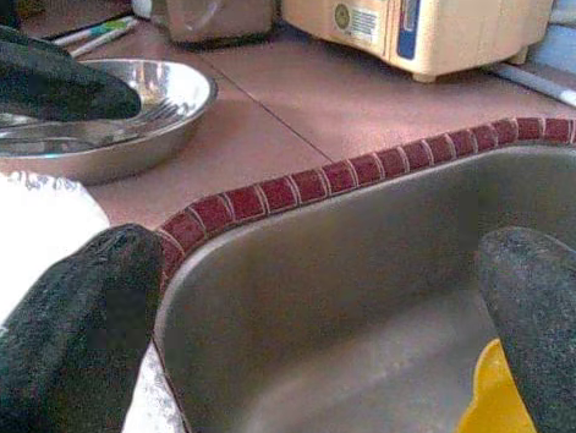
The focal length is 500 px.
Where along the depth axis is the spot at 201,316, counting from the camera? 24.9 cm
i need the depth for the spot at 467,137 32.0 cm
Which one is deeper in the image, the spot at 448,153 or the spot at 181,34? the spot at 181,34
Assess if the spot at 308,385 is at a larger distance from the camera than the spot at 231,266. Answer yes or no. yes
